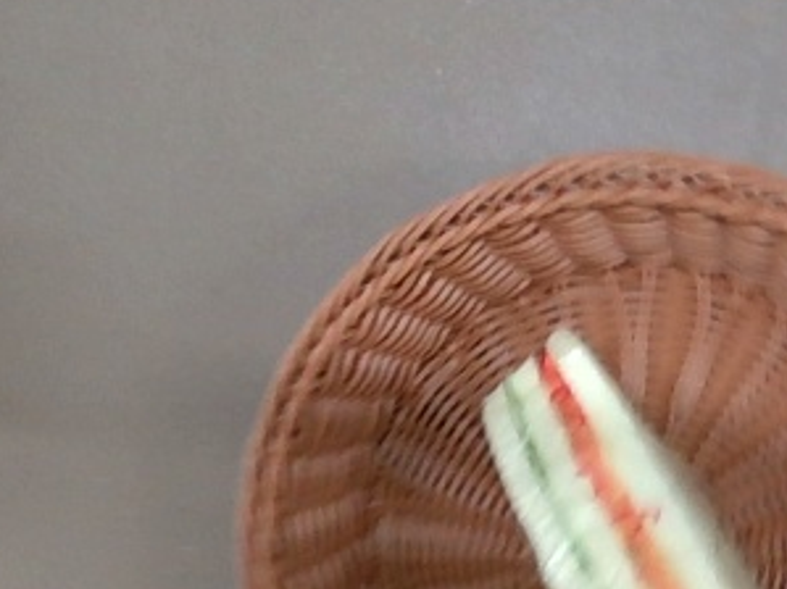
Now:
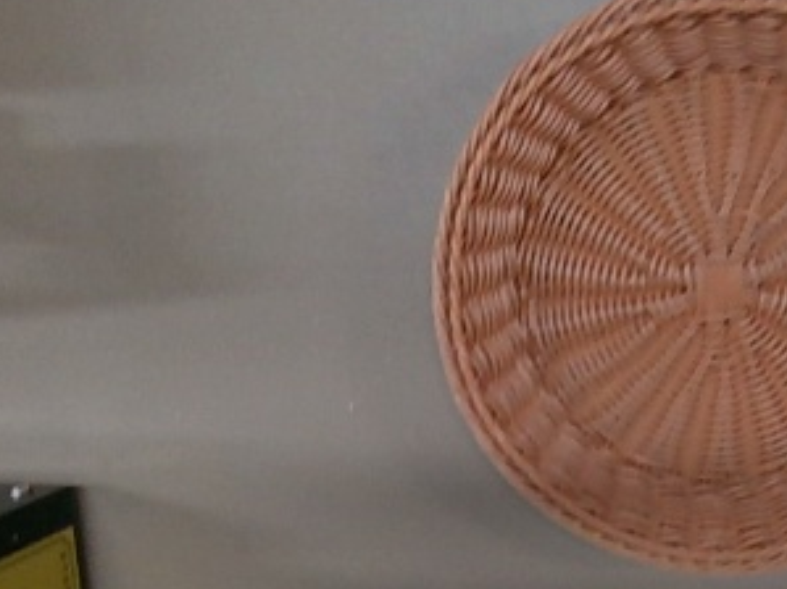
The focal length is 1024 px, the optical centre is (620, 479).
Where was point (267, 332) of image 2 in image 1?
[29, 483]
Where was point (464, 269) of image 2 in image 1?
[289, 476]
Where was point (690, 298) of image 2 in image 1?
hidden
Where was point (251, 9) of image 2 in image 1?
[69, 59]
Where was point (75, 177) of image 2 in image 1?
out of view
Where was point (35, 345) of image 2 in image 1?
out of view
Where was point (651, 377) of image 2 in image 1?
out of view
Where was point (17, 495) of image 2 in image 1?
out of view
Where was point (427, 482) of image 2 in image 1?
out of view
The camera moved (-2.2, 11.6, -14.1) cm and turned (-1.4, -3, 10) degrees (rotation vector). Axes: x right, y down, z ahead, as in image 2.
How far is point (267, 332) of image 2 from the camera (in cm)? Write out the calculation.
In image 1: (29, 483)
Lens distortion: small
Corrected for the turn = (29, 483) rotated by (1.4, 3, -10) degrees = (106, 553)
Parallax in y = 553 - 332 = 221 px
Pixels from centre = 553 - 479 = 74 px
Depth = (focal length · move down - pixels from centre · move ahead) / parallax = (1024 · 11.6 - 74 · (-14.1)) / 221 = (11878.4 - (-1043.4)) / 221 = 12921.8 / 221 = 58.5 cm
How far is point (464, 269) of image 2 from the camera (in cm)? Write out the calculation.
In image 1: (289, 476)
Lens distortion: small
Corrected for the turn = (289, 476) rotated by (1.4, 3, -10) degrees = (349, 503)
Parallax in y = 503 - 269 = 234 px
Pixels from centre = 503 - 479 = 24 px
Depth = (focal length · move down - pixels from centre · move ahead) / parallax = (1024 · 11.6 - 24 · (-14.1)) / 234 = (11878.4 - (-338.4)) / 234 = 12216.8 / 234 = 52.2 cm
